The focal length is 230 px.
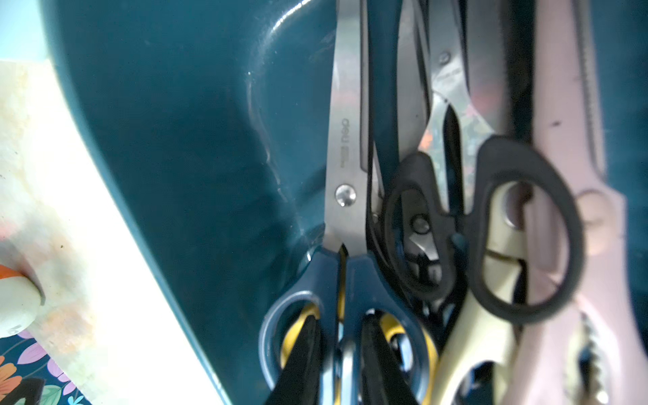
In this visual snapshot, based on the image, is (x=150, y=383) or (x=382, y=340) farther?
(x=150, y=383)

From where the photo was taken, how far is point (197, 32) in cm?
8.3

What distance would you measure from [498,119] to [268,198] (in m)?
0.10

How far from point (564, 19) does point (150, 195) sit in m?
0.13

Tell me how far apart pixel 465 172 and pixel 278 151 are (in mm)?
85

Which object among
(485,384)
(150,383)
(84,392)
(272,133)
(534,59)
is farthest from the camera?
(84,392)

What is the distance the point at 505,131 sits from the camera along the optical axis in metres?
0.07

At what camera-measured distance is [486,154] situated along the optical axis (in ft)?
0.23

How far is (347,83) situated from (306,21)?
3.7 cm

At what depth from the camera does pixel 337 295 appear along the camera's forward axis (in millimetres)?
82

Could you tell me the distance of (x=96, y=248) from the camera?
8.75 inches

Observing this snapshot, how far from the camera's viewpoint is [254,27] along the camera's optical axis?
99mm

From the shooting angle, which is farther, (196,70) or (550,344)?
(196,70)

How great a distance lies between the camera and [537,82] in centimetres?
6.4

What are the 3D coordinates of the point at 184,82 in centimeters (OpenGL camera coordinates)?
(-5.2, 4.0, -8.3)

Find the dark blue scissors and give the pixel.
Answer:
(345, 210)

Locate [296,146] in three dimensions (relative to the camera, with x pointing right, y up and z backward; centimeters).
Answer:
(-1.5, 2.6, -11.7)

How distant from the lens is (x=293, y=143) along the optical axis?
4.59 inches
